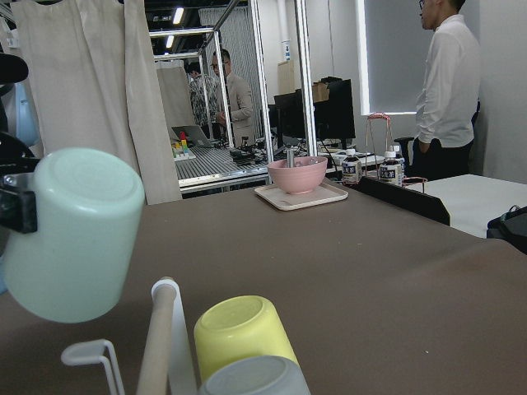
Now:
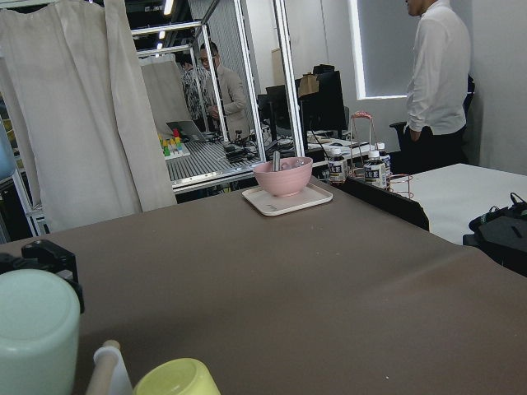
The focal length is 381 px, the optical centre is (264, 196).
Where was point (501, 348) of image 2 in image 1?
out of view
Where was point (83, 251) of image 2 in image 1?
hidden
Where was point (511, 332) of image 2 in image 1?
out of view
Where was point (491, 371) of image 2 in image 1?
out of view
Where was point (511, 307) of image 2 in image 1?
out of view
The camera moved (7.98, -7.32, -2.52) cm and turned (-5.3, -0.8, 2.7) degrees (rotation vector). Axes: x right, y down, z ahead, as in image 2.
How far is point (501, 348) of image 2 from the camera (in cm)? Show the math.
Match in image 1: out of view, so can't triangulate
Depth ≈ 44.7 cm
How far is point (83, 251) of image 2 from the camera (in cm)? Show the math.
Match in image 1: hidden, so can't triangulate
Depth ≈ 94.7 cm
